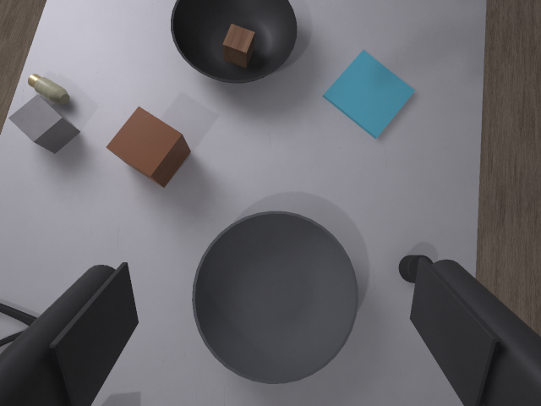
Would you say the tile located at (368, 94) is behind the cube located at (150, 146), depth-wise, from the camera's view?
Yes
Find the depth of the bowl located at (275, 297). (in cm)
35 cm from the camera.
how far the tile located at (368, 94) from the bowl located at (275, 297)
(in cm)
Around 28 cm.
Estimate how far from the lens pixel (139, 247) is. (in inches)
Looks like 14 in.
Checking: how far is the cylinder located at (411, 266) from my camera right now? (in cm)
Its depth is about 35 cm.
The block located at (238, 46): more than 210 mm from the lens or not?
Yes
